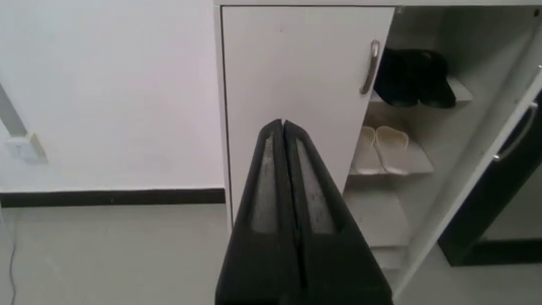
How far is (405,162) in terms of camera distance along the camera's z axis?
0.739m

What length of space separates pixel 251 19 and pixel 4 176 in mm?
891

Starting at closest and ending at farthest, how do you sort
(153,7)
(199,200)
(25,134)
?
(153,7)
(25,134)
(199,200)

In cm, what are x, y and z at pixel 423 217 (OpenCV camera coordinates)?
(34.5, 14.7, 77.2)

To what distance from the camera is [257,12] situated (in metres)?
0.395

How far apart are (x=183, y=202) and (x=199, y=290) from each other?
266mm

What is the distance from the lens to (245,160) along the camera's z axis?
560 millimetres

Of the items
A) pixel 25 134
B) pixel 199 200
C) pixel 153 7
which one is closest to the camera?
pixel 153 7

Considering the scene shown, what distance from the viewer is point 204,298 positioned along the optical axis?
2.699ft

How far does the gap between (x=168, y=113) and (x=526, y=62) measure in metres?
0.685

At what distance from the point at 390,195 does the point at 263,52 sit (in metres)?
0.642

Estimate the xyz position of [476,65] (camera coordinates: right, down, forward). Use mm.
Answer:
(360, -153, 592)

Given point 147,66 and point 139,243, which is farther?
point 139,243

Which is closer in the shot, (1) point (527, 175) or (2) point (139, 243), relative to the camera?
(1) point (527, 175)

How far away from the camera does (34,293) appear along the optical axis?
0.804m

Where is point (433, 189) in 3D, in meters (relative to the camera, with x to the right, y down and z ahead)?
(0.348, 0.080, 0.732)

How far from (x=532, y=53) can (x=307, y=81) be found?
0.322m

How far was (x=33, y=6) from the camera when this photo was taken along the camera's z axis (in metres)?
0.601

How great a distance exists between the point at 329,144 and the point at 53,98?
63.1cm

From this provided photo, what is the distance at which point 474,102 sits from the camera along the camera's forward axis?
598 millimetres

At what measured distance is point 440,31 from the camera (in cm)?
70.3

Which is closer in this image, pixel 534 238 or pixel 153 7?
pixel 153 7

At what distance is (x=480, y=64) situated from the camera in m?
0.580
